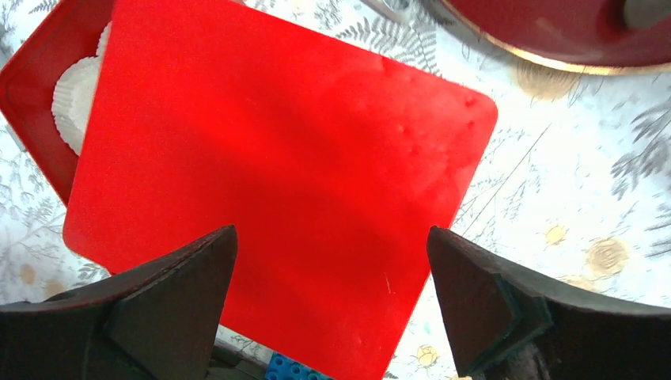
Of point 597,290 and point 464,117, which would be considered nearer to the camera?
point 464,117

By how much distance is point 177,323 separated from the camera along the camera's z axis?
0.308 feet

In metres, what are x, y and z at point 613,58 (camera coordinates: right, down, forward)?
(0.183, -0.089, 0.222)

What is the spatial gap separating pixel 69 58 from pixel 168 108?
147 millimetres

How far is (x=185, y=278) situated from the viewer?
99mm

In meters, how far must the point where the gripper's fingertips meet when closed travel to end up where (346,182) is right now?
0.066

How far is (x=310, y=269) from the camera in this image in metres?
0.220

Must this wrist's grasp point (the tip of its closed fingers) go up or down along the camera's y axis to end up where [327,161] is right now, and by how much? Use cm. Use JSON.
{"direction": "up", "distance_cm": 3.9}

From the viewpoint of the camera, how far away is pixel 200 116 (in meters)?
0.222

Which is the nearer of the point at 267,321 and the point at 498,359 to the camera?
the point at 498,359

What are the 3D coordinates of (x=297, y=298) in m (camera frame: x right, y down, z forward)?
(-0.026, 0.069, 0.224)

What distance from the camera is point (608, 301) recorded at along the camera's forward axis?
6.9cm

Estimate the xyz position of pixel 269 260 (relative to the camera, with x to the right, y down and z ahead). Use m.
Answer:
(-0.045, 0.044, 0.225)

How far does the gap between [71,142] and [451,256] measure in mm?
337

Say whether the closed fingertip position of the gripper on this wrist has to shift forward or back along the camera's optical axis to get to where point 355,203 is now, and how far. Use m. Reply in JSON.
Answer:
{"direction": "forward", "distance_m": 0.060}

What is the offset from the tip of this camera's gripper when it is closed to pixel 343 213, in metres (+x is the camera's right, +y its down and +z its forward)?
(0.006, -0.007, 0.063)

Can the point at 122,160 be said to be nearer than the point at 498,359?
No

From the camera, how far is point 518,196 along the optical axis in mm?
252

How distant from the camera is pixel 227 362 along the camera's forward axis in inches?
11.67

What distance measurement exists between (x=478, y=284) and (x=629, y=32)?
0.776 feet

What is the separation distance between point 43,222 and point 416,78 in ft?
1.298

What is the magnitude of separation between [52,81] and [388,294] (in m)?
0.337

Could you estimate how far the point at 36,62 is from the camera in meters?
0.270

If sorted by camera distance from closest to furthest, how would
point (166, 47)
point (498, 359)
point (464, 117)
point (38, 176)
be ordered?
1. point (498, 359)
2. point (464, 117)
3. point (166, 47)
4. point (38, 176)

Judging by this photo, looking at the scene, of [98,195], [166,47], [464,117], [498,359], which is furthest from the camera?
[98,195]

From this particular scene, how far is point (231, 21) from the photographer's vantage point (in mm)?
208

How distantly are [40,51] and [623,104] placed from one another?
43.3 centimetres
